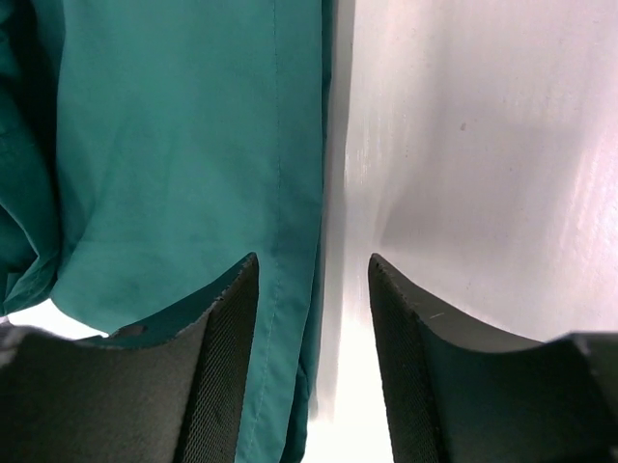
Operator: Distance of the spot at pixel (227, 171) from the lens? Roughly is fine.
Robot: Around 7 in.
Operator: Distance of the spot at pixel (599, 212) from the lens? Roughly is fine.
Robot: Around 4 in.
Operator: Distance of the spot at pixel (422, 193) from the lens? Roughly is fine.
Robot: Around 6 in.
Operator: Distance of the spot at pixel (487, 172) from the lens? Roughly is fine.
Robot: Around 5 in.
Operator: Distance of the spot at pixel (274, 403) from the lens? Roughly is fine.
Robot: Around 8 in.
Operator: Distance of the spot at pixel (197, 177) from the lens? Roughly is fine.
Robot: Around 7 in.
